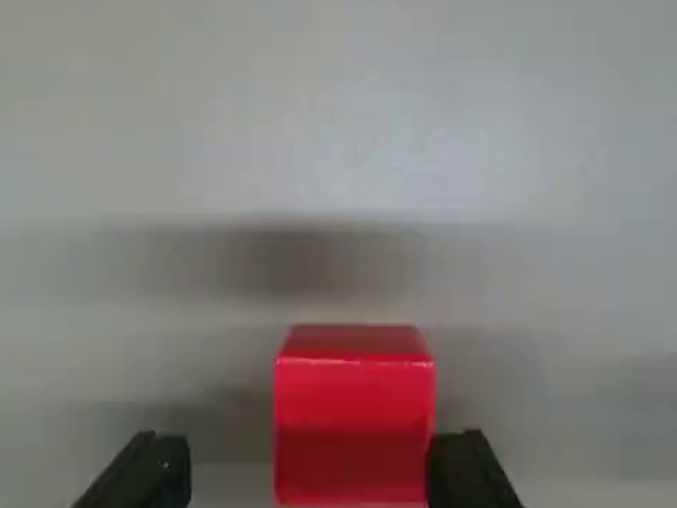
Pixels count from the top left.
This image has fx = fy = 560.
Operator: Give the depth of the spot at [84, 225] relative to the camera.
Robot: around 0.213 m
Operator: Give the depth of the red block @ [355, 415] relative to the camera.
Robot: around 0.168 m
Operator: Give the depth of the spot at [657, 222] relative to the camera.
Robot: around 0.211 m
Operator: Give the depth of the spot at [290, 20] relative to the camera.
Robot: around 0.207 m
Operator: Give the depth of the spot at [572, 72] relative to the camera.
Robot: around 0.208 m
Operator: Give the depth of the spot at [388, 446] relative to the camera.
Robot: around 0.168 m
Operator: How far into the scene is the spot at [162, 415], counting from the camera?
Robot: around 0.217 m
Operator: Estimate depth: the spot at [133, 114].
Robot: around 0.210 m
